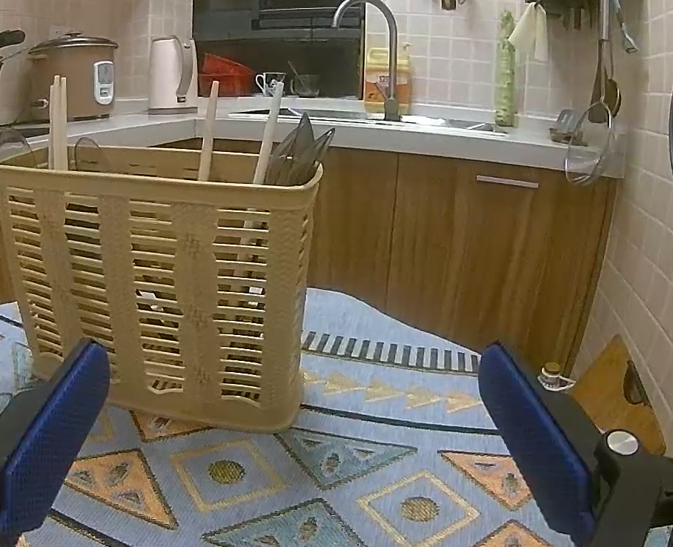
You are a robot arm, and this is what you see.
Seen from the camera, which is farther off, the utensil basket at (159, 289) or the curved faucet at (392, 55)?
The curved faucet
What depth would a depth sensor at the camera report for the surface at (315, 525)? (Unit: centimetres)
20.0 centimetres
Say the depth of the patterned blue cloth at (300, 526). (Unit: centimetres)
19.9 centimetres
Where along the depth axis is the surface at (129, 491), counting from the camera? (Unit: centimetres)
20.0 centimetres
Work out which of the surface at (146, 292) and the surface at (479, 293) is closer to the camera.
The surface at (146, 292)
Of the surface at (585, 87) and the surface at (130, 408), which sits deeper in the scene?
The surface at (585, 87)
dist the patterned blue cloth at (300, 526) to the curved faucet at (392, 55)? (Unit: centimetres)
136.3 centimetres
Estimate how far from the lens the surface at (374, 231) is. (Unit: centimetres)
107.9 centimetres
